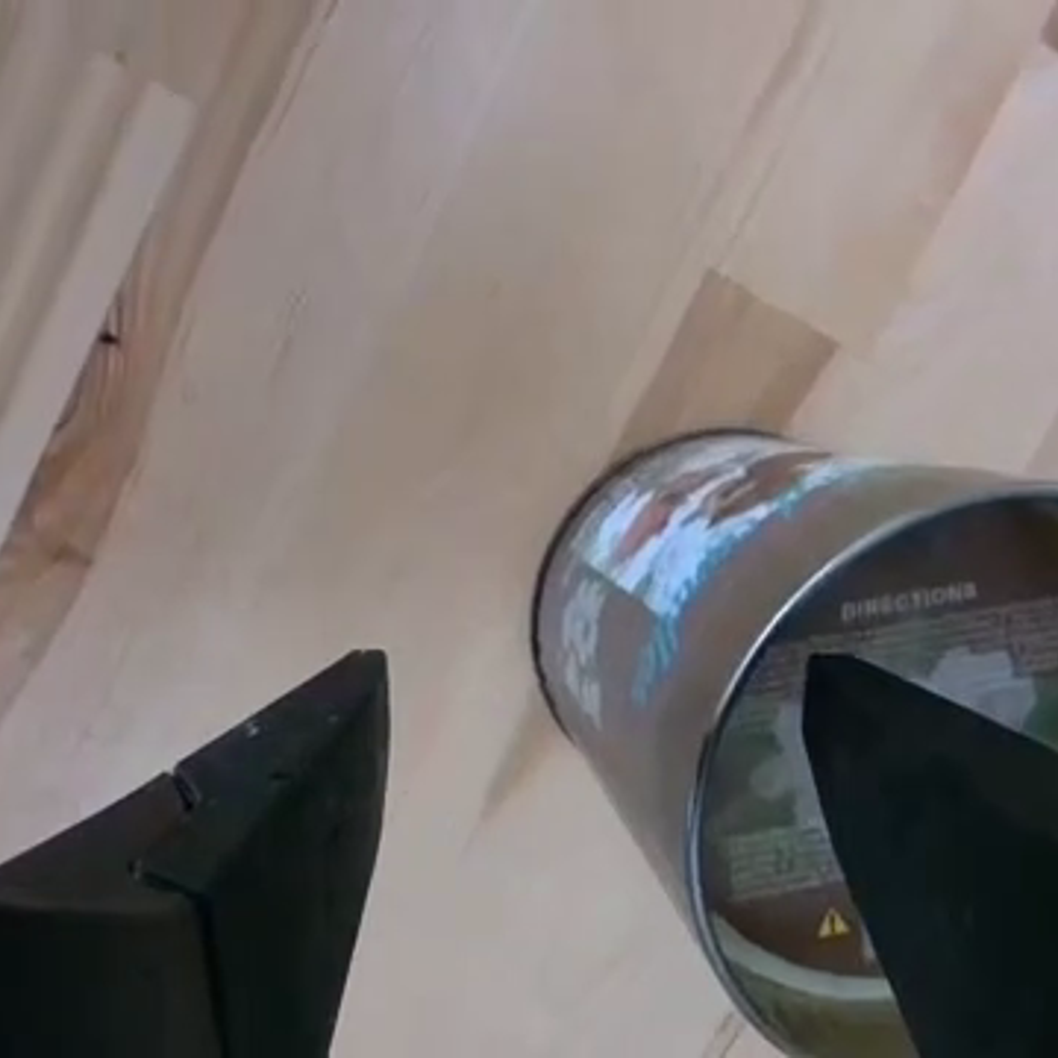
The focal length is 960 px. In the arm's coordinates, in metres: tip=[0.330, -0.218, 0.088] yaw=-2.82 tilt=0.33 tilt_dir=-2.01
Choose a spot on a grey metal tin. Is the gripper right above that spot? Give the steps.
Grey metal tin: pixel (739, 589)
Where the gripper would land: (469, 593)
Offset right in the picture ≈ 0.017 m
Offset up in the picture ≈ 0.013 m
Picture right, in the arm's axes = (cos(yaw), sin(yaw)) = (cos(-2.82), sin(-2.82)) = (-0.949, -0.316)
Picture up, in the arm's axes = (-sin(yaw), cos(yaw)) = (0.316, -0.949)
Move = offset right × picture right + offset up × picture up = 0.017 × (-0.949, -0.316) + 0.013 × (0.316, -0.949) = (-0.012, -0.018) m
Target = tip + move = (0.330, -0.218) + (-0.012, -0.018) = (0.318, -0.236) m
Distance to move = √((-0.012)² + (-0.018)²) = 0.022 m
Lined up (within 0.02 m)? 0.022 ≥ 0.02, so no
